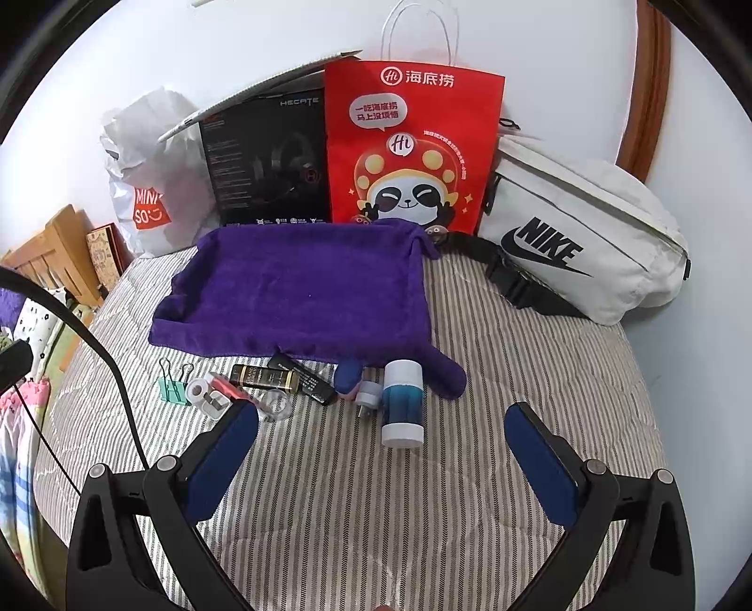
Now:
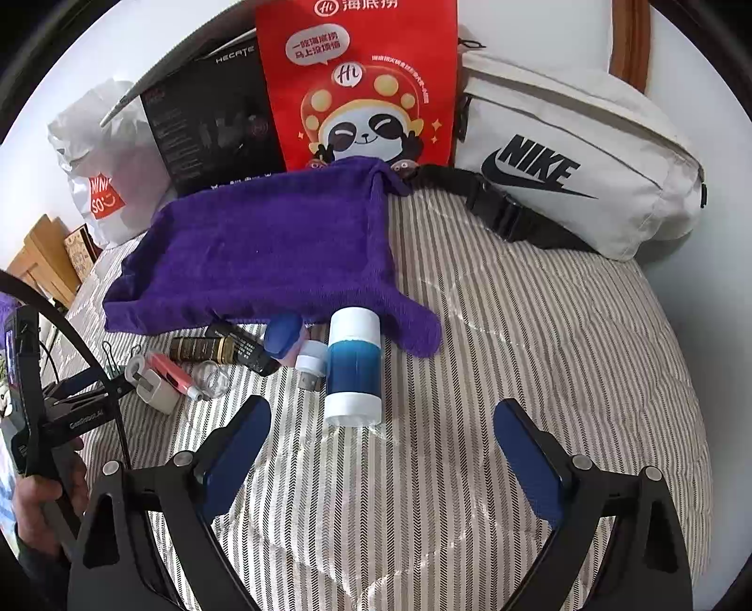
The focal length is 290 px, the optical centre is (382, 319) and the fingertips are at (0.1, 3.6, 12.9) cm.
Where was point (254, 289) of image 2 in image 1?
[307, 329]
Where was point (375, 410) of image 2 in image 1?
[420, 437]
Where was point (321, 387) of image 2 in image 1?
[374, 417]
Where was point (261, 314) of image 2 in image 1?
[321, 354]
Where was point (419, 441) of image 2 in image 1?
[446, 460]
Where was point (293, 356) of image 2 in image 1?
[354, 392]
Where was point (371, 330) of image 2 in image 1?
[417, 377]
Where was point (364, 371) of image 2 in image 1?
[413, 408]
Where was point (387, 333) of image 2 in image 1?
[424, 379]
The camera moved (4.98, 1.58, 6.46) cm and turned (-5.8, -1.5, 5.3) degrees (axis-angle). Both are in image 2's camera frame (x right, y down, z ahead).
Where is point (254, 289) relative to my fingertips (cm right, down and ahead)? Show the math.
Same point in image 1: (307, 329)
Lens distortion: too large to triangulate
Estimated depth: about 21.0 cm
Right of the camera: about -9.9 cm
Down from the camera: about -2.4 cm
Offset = (right, down, depth) - fingertips = (-9.9, -2.4, 21.0) - (0.1, 3.6, 12.9) = (-10.0, -6.0, 8.1) cm
Between the fingers? no
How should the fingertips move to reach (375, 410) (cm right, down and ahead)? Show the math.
Same point in image 1: (420, 437)
Lens distortion: too large to triangulate
Estimated depth: about 16.6 cm
Right of the camera: about -0.4 cm
Down from the camera: about 5.4 cm
Offset = (right, down, depth) - fingertips = (-0.4, 5.4, 16.6) - (0.1, 3.6, 12.9) = (-0.5, 1.8, 3.7) cm
Between the fingers? no
